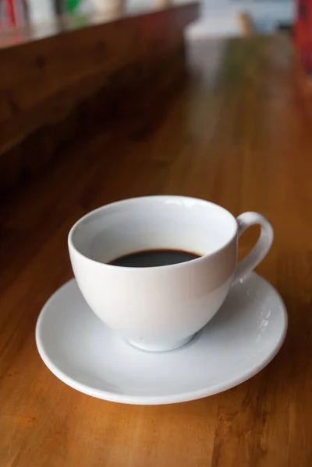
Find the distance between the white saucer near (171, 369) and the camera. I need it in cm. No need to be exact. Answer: Around 46 cm.
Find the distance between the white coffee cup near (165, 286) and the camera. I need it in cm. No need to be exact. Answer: Around 44 cm.
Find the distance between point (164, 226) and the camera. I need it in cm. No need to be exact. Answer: Around 53 cm.
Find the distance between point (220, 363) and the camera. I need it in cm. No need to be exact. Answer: Around 45 cm.
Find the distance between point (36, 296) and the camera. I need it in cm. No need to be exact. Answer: Around 56 cm.
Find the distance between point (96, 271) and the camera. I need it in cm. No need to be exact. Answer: Around 45 cm.
